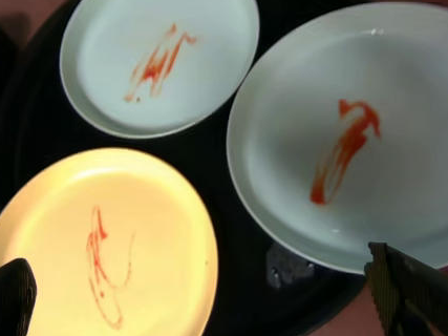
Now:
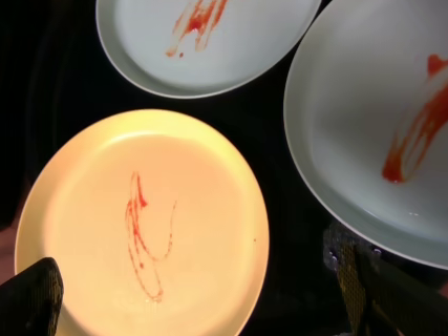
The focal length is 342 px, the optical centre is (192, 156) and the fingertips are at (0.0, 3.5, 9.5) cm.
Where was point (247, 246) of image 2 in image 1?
[198, 270]
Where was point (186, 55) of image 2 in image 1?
[142, 99]
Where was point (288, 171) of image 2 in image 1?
[233, 200]
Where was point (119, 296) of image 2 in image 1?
[80, 326]
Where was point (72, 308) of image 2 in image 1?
out of view
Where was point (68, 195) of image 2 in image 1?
[30, 232]
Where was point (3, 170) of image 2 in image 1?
out of view
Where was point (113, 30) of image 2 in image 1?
[76, 77]
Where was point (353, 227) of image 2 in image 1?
[290, 246]
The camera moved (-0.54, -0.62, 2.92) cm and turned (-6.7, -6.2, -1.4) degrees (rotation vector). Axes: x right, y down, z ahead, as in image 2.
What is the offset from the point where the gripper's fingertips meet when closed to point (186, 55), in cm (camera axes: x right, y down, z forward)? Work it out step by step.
Match in image 1: (142, 99)
Lens distortion: small
Without the rotation = (142, 99) rotated by (6.7, 6.2, 1.4) degrees = (180, 57)
Disparity in x = 180 − 186 = -6 px, too small to triangulate
Depth ≈ 27.4 cm
Right of the camera = (x − centre x) × depth / focal length = (186 − 192) × 27.4 / 342 = -0.5 cm
Down from the camera = (y − centre y) × depth / focal length = (55 − 156) × 27.4 / 342 = -8.1 cm
Offset = (right, down, depth) − fingertips = (-0.5, -8.1, 27.4) − (0.0, 3.5, 9.5) = (-0.5, -11.6, 17.9) cm
Would closing now pinch that exact spot? no
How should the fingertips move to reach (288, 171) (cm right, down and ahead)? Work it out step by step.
Match in image 1: (233, 200)
Lens distortion: small
Without the rotation = (233, 200) rotated by (6.7, 6.2, 1.4) degrees = (270, 162)
Disparity in x = 270 − 288 = -18 px
Pixels from centre = 270 − 192 = 78 px
Depth = (focal length × move right − pixels from centre × move ahead) / disparity = (342 × (-0.54) − 78 × 2.92) / (-18) = (-184.68 − 227.76) / (-18) = -412.44 / (-18) = 22.9 cm
Right of the camera = (x − centre x) × depth / focal length = (288 − 192) × 22.9 / 342 = 6.4 cm
Down from the camera = (y − centre y) × depth / focal length = (171 − 156) × 22.9 / 342 = 1.0 cm
Offset = (right, down, depth) − fingertips = (6.4, 1.0, 22.9) − (0.0, 3.5, 9.5) = (6.4, -2.5, 13.4) cm
Would closing now pinch that exact spot? no
